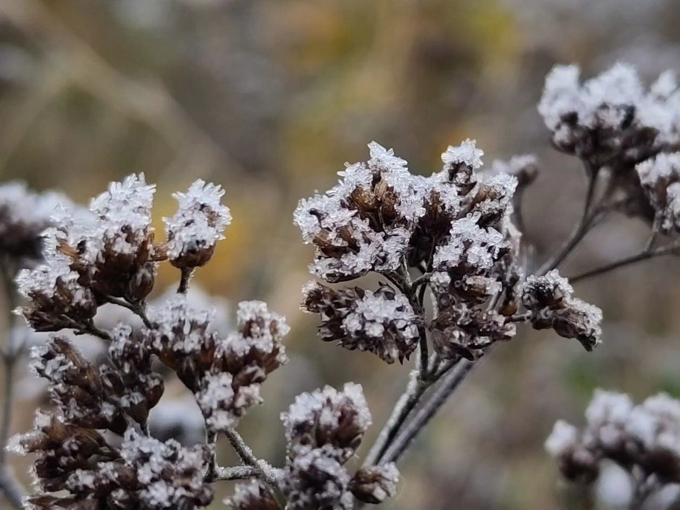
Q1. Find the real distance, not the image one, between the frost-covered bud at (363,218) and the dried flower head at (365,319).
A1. I get 0.7 centimetres.

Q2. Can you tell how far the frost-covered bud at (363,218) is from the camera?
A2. Approximately 7.0 centimetres.

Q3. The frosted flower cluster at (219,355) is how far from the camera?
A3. 6.9 centimetres from the camera.

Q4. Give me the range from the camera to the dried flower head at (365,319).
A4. 6.9 centimetres.

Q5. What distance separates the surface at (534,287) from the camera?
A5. Looks like 7.2 centimetres.

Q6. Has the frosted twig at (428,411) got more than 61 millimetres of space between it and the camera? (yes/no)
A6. Yes

